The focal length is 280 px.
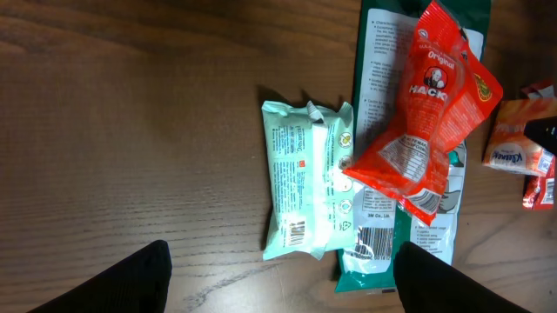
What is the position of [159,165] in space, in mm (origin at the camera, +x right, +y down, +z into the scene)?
(-94, 7, 218)

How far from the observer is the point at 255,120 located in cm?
23.5

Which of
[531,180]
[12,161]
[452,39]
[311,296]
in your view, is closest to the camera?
[12,161]

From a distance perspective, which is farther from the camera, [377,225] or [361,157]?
[377,225]

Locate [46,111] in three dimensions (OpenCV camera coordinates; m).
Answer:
(-0.162, -0.031, 0.193)

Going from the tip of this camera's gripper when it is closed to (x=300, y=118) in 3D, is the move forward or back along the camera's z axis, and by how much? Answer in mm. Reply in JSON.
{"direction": "forward", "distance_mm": 128}

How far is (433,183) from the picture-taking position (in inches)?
9.10

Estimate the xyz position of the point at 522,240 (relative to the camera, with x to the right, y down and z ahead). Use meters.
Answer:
(0.301, 0.104, 0.348)

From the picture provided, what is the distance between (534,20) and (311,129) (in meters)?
0.306

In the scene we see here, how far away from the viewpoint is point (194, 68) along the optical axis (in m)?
0.218

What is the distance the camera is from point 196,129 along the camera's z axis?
22.3 centimetres

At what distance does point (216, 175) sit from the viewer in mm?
231

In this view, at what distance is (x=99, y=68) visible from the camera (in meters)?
0.199

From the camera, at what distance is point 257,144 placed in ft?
0.781

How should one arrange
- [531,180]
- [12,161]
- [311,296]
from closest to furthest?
1. [12,161]
2. [311,296]
3. [531,180]

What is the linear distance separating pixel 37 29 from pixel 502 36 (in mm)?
422

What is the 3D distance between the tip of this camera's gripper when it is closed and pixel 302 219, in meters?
0.136

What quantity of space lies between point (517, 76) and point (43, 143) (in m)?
0.457

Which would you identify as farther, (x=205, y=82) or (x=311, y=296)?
(x=311, y=296)

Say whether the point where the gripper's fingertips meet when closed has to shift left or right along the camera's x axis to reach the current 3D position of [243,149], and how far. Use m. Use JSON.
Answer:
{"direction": "left", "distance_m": 0.030}

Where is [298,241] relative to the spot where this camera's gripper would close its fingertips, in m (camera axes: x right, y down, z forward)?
(0.016, 0.036, 0.139)

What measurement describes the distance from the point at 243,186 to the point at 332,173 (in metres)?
0.075

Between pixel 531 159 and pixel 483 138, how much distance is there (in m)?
0.050

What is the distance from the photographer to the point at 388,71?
9.93 inches

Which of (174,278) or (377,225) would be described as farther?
(377,225)

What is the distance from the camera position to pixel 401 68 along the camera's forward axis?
25.4 cm

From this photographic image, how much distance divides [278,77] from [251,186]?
0.094 metres
